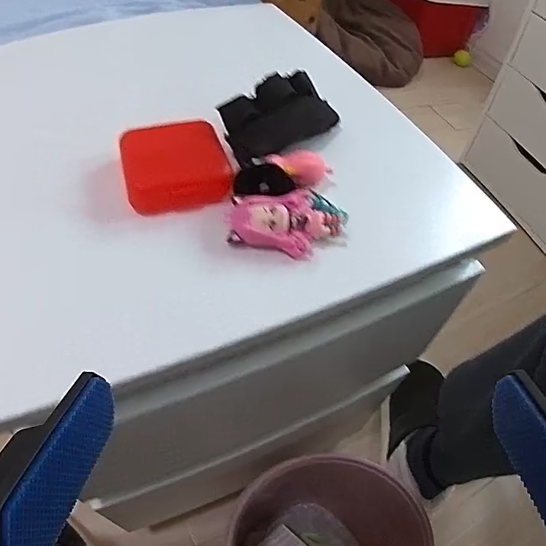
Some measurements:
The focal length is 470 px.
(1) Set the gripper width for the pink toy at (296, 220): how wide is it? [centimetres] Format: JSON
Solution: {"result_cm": 3}
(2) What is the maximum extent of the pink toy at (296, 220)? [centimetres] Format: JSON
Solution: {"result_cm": 6}
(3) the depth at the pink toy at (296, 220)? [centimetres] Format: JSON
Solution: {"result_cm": 26}
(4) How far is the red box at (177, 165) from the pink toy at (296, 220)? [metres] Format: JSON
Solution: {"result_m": 0.08}
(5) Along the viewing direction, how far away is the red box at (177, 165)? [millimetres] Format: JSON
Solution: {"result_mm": 263}
